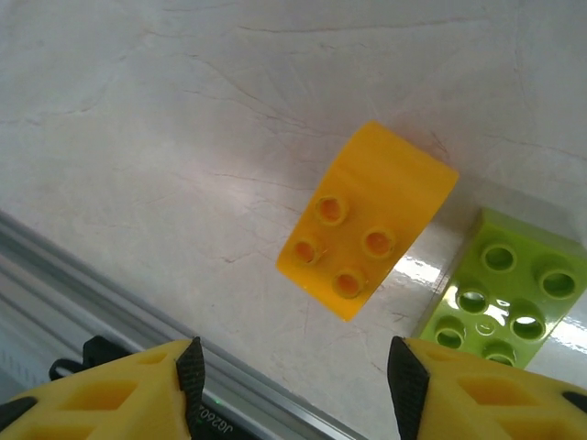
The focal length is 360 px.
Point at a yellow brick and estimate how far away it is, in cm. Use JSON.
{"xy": [367, 221], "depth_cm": 10.1}
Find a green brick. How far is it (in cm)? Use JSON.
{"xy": [504, 293], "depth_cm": 10.9}
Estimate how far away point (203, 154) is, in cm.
16.8
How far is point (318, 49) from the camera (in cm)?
13.2
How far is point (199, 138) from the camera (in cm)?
16.6
